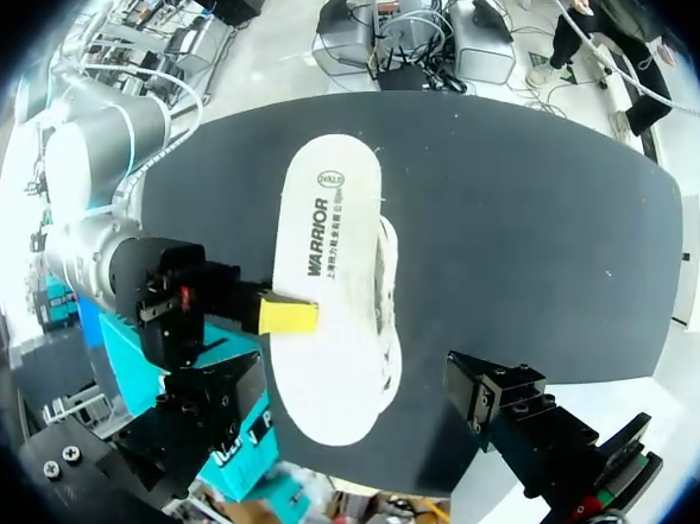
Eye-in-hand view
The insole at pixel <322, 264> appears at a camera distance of 6.4 in.
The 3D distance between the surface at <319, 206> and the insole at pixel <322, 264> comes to 1.5 in.
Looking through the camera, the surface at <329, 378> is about 6.8 in away.
